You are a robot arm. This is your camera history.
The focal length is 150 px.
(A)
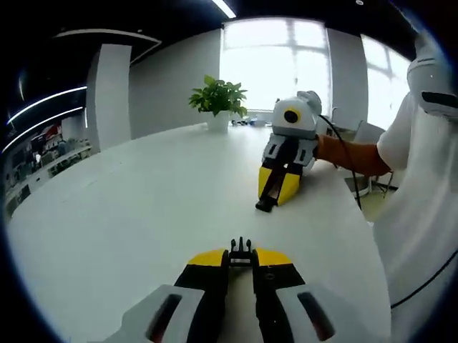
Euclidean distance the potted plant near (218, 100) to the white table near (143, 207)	29.6 inches
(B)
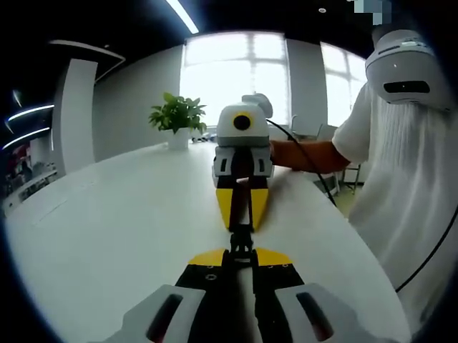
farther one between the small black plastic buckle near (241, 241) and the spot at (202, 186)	the spot at (202, 186)
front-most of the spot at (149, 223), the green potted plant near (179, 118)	the spot at (149, 223)
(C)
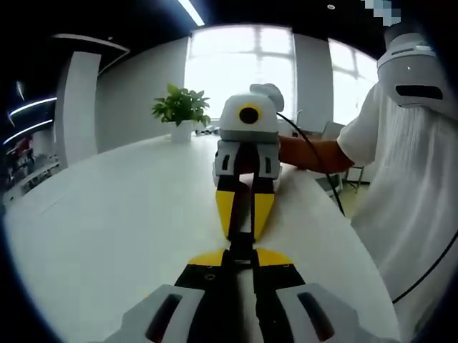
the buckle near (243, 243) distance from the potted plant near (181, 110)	31.3 inches
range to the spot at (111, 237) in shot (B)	5.1 inches
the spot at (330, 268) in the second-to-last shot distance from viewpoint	3.8 inches
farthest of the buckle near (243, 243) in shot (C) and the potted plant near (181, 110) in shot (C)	the potted plant
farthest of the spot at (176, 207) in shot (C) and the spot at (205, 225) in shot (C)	the spot at (176, 207) in shot (C)
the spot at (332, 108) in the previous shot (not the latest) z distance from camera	74.0 inches
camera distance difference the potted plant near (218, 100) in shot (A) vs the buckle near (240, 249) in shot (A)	25.1 inches
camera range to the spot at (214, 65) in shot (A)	74.6 inches
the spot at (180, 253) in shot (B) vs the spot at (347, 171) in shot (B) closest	the spot at (180, 253) in shot (B)
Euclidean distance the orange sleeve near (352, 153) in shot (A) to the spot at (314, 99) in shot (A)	6.2 inches
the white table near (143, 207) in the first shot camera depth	7.5 inches
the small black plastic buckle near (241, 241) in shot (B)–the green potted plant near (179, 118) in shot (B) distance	31.5 inches
